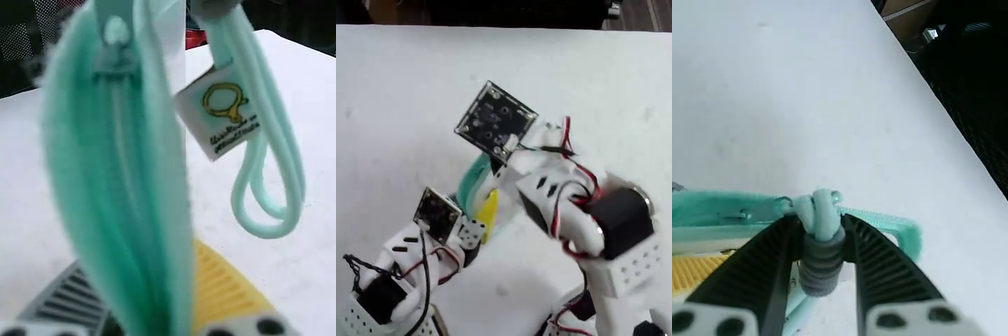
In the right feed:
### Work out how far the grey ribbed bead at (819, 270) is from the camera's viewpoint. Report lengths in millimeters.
121 millimeters

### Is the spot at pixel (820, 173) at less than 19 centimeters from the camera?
No

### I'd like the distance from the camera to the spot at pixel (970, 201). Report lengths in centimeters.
44.9 centimeters

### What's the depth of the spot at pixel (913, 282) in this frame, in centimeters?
9.2 centimeters

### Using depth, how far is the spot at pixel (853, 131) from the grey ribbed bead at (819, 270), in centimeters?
30.5 centimeters

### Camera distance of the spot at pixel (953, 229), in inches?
16.7 inches

